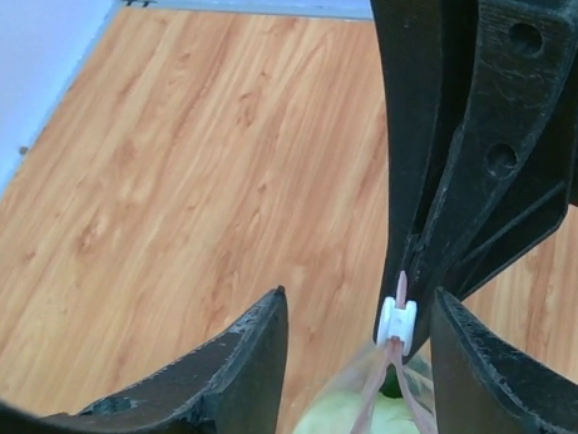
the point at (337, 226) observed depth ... 559 mm
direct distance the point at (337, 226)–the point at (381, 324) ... 403 mm
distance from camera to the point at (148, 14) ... 821 mm
